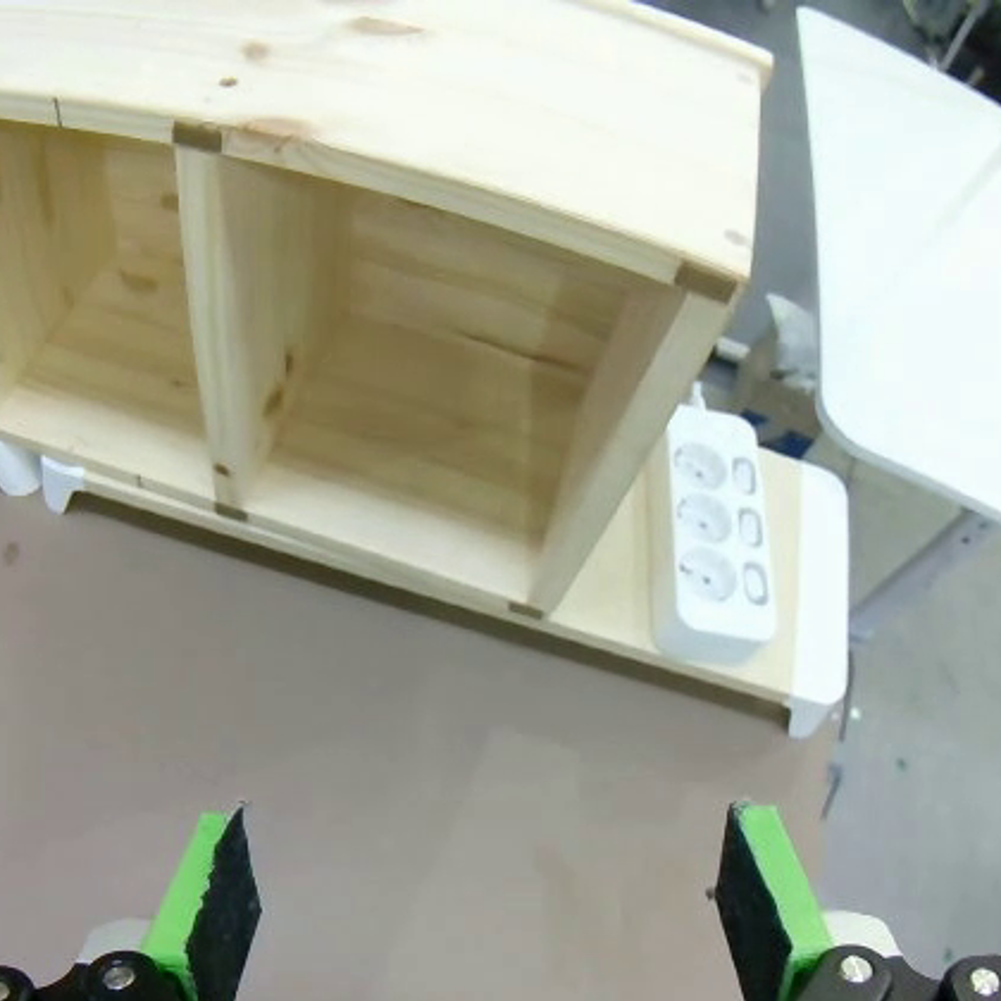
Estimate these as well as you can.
> Suppose a fan blew on the white power strip from the side that faces the centre of the picture. Which way would it get pushed, left or right?
right
> If each half of the frame held a separate inventory, which half's inventory, right or left, would contain the white power strip?
right
